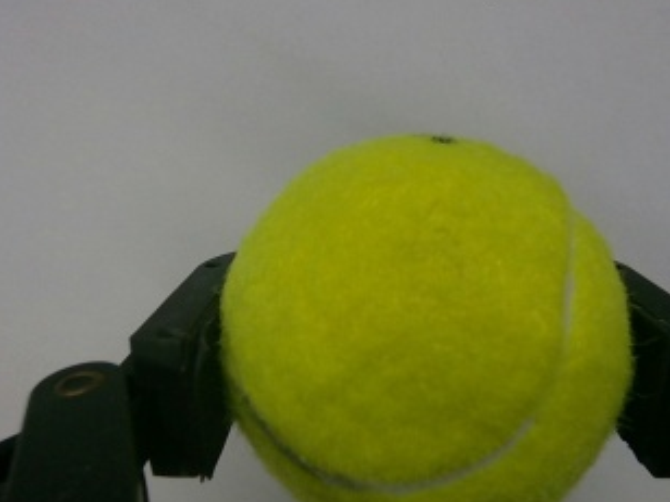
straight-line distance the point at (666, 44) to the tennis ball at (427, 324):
200 millimeters
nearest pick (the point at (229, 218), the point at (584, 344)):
the point at (584, 344)
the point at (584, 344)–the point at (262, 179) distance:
132 millimeters
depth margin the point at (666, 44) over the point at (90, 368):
114 millimeters
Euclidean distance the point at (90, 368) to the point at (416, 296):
48 millimeters
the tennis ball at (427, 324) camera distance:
59 millimeters
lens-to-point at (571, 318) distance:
61 millimeters
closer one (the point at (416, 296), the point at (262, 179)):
the point at (416, 296)
